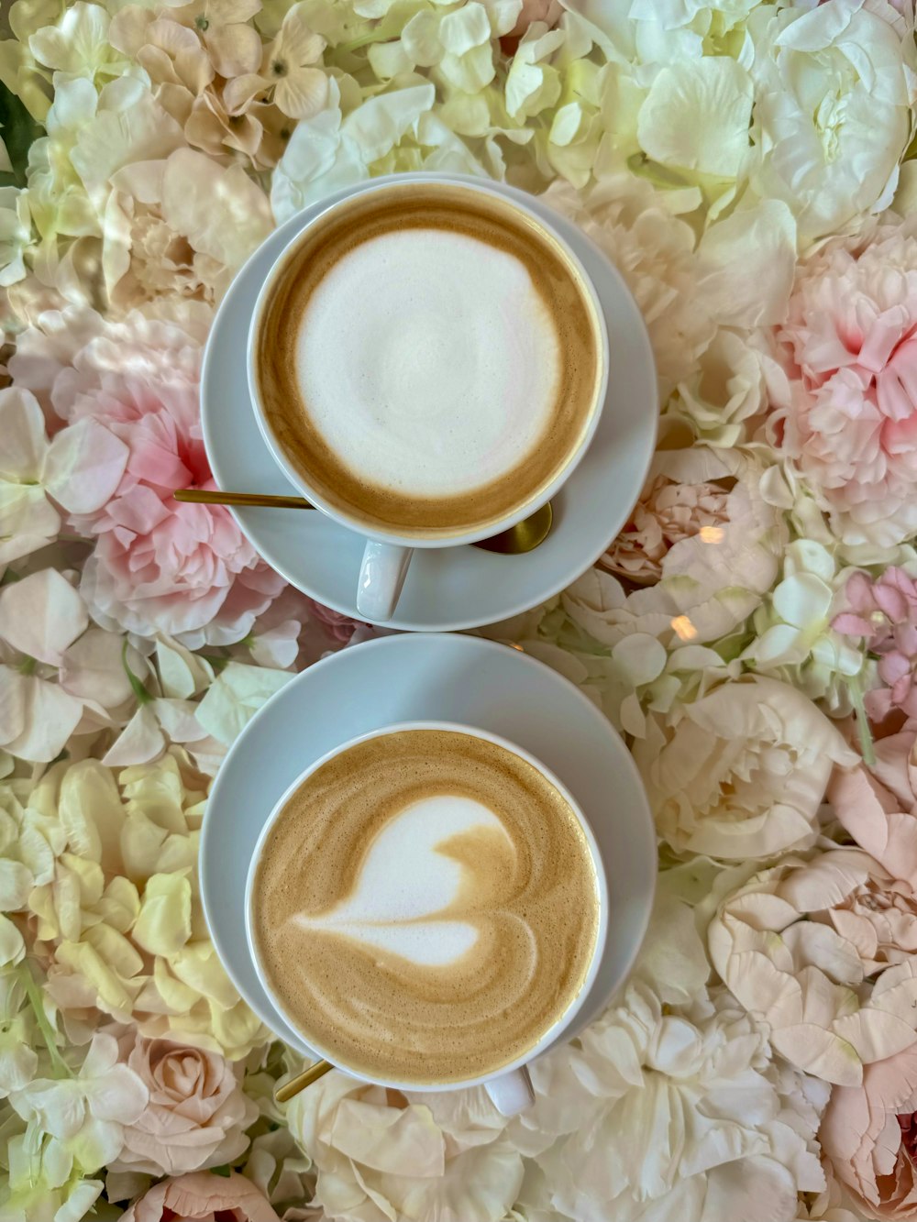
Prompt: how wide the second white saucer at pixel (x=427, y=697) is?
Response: 5.7 inches

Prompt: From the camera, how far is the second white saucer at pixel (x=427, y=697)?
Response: 18.9 inches

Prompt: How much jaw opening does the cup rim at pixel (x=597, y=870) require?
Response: 4.4 inches

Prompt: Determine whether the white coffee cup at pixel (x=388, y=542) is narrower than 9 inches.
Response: Yes

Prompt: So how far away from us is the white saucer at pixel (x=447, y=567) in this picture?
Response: 18.7 inches

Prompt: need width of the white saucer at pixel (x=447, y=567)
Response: 5.9 inches

